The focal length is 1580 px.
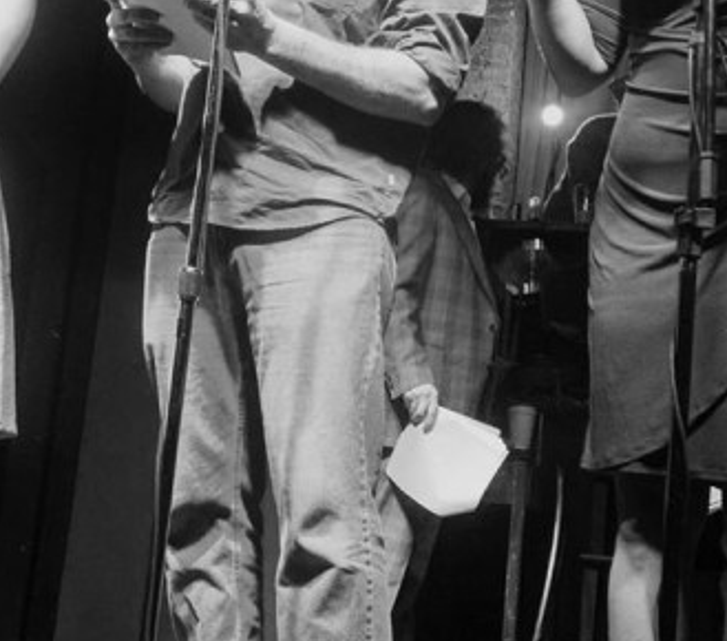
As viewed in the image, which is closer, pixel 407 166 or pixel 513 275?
pixel 407 166

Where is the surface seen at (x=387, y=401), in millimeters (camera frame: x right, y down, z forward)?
(50, 167, 3290)

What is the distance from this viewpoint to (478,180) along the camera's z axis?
384cm

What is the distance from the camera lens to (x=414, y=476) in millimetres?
2532

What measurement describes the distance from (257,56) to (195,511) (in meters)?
0.67

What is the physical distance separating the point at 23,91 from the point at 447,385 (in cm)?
123

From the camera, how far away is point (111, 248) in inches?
162

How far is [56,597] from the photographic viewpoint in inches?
159

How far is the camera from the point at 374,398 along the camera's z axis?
2.12 m

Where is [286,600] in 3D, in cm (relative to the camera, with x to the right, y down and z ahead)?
(-10, 36, 206)

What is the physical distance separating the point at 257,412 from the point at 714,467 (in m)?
0.70

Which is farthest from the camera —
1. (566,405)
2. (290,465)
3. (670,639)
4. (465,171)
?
(566,405)

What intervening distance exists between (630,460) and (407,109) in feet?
1.84

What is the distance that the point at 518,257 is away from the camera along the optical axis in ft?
15.3

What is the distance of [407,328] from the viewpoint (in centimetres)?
322

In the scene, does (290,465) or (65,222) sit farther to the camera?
(65,222)

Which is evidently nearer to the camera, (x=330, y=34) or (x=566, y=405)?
(x=330, y=34)

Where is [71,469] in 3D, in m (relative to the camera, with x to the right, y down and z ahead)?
(-0.75, 0.38, 4.06)

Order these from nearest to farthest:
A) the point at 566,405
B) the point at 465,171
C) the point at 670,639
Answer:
the point at 670,639, the point at 465,171, the point at 566,405

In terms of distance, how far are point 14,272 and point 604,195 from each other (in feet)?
6.79

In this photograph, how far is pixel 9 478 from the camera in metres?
3.91

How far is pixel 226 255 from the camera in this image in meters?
2.21

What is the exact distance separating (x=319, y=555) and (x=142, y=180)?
224 centimetres
